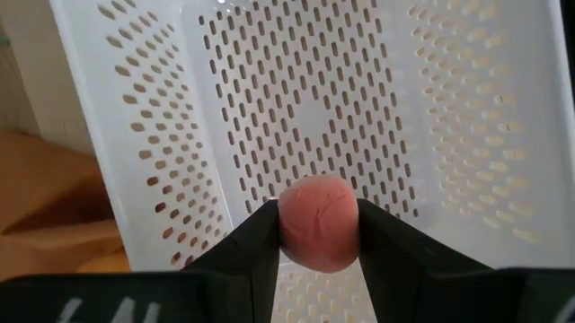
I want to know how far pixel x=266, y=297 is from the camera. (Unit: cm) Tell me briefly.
7.7 centimeters or so.
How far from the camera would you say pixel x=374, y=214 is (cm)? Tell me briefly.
Roughly 9.1 centimeters.
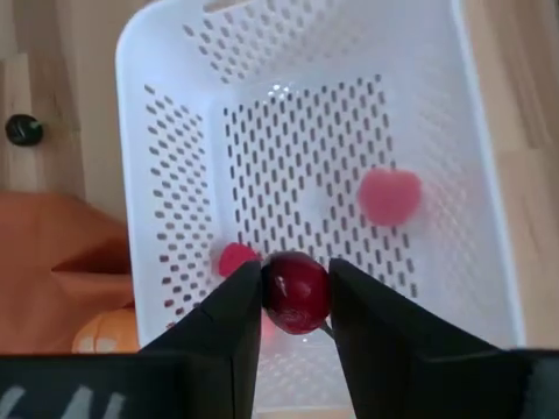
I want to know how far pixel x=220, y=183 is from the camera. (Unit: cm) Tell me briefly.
24.8 centimeters or so.
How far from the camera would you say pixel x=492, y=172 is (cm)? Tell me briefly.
Roughly 13.6 centimeters.
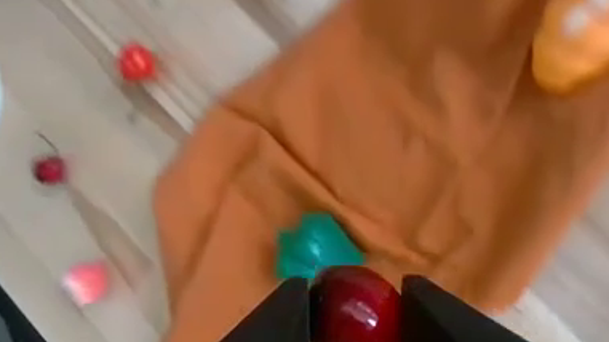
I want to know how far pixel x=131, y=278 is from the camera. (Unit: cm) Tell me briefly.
39.1 centimeters or so.
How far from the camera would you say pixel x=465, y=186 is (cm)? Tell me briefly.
Roughly 29.6 centimeters.
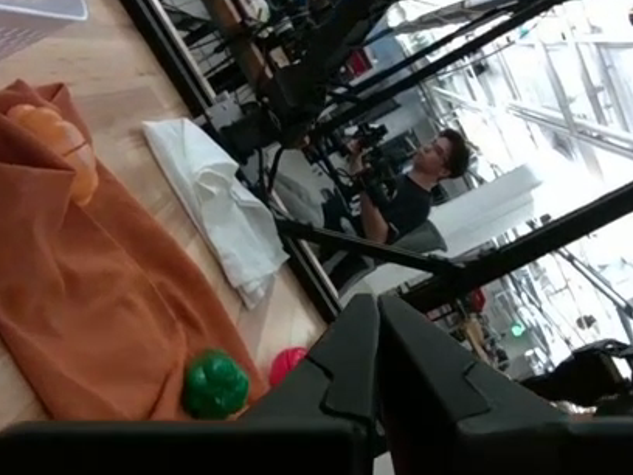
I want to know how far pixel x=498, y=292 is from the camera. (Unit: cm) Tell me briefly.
446.9 centimeters or so.
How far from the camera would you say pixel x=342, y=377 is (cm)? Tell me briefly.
Roughly 6.8 centimeters.
